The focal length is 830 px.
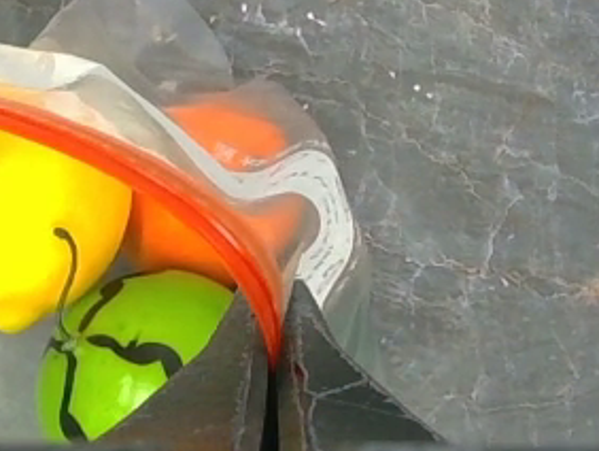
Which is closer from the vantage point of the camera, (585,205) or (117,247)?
(117,247)

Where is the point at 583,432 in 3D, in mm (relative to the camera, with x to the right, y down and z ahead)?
(138, 100, 408)

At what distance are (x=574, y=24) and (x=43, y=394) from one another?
1.010 ft

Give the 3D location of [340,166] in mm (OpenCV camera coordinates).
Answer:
(19, -27, 385)

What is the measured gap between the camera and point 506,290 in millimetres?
401

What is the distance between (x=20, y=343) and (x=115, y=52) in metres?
0.132

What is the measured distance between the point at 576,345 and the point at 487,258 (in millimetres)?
63

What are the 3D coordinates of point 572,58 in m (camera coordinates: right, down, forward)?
(0.136, -0.084, 0.414)

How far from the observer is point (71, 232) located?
0.854 ft

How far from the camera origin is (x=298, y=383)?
9.7 cm

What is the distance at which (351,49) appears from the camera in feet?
1.273

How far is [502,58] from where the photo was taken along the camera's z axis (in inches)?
15.96

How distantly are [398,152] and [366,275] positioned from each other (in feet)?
0.197

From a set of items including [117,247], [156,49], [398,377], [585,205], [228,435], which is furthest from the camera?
[585,205]

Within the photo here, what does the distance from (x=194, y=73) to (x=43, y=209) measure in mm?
133

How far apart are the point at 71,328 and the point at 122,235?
0.115 feet

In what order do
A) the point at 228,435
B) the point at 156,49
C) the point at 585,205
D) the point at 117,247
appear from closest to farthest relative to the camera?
1. the point at 228,435
2. the point at 117,247
3. the point at 156,49
4. the point at 585,205

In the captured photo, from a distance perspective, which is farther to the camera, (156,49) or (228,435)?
(156,49)

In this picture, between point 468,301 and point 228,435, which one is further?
point 468,301

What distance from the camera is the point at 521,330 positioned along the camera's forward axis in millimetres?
402

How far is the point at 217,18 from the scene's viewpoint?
0.374m

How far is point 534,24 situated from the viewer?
41.0cm

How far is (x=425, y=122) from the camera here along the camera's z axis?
395 mm
